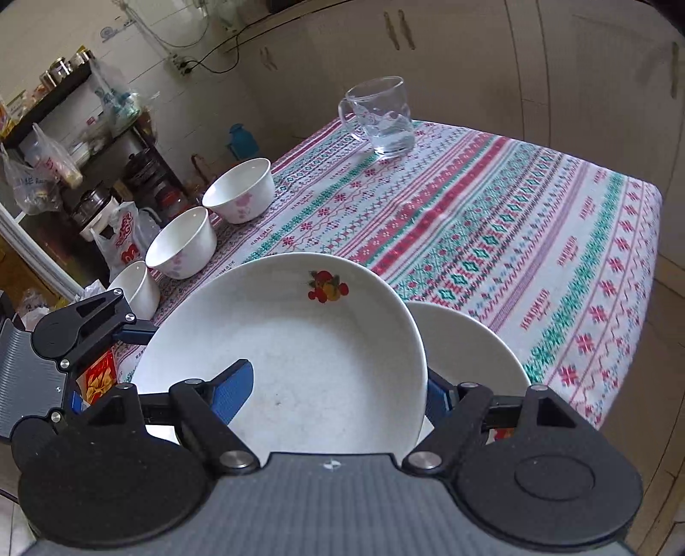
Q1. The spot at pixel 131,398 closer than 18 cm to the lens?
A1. Yes

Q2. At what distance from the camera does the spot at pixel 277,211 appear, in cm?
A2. Approx. 42.5 cm

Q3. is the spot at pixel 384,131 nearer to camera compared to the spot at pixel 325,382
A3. No

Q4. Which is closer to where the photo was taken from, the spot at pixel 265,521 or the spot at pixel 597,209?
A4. The spot at pixel 265,521

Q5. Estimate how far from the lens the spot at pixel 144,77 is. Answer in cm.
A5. Approx. 123.3 cm

